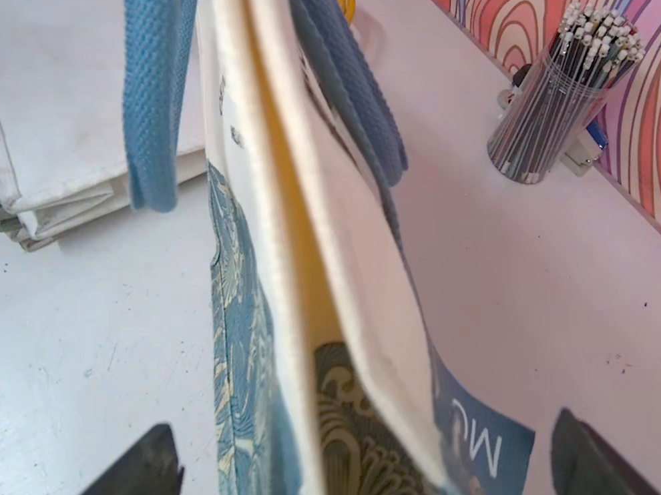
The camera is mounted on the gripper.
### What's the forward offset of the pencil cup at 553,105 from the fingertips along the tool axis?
15.8in

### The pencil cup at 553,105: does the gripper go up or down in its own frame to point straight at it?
Down

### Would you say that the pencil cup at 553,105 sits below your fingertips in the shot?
No

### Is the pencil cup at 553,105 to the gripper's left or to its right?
Right

